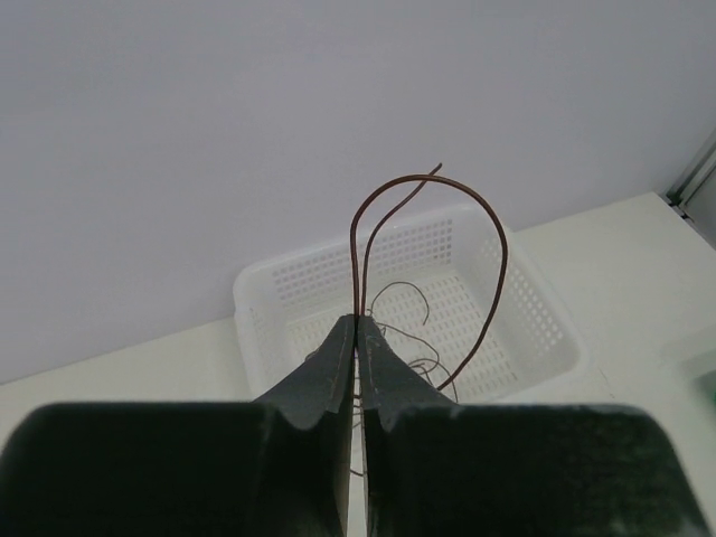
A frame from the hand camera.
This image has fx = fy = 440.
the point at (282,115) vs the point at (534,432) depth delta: 36.6 centimetres
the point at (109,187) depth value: 40.2 centimetres
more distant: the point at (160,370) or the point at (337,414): the point at (160,370)
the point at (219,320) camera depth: 62.2 centimetres
